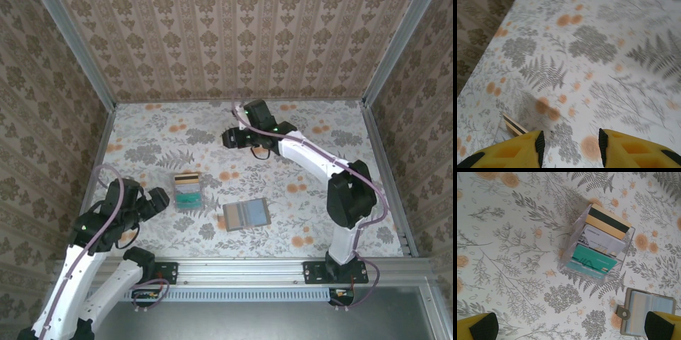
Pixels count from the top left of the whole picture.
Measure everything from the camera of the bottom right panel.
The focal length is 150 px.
Q1. What's the remaining forward stroke to the tan-orange credit card seen at (608,220)?
A1. 20.5cm along the approach axis.

Q2. What's the remaining forward stroke to the white card seen at (604,241)?
A2. 19.3cm along the approach axis.

Q3. how do i move the hand so it points straight at the tan-orange credit card seen at (608,220), left/right and up/down
A3. 6.8cm right and 2.2cm up.

